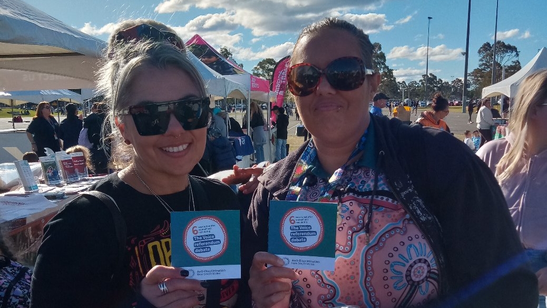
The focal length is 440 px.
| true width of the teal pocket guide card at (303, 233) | 118 mm |
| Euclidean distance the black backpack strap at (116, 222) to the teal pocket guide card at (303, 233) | 285 mm |
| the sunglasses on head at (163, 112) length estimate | 148 mm |
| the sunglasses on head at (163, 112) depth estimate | 724 mm |
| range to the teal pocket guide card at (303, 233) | 675 mm |
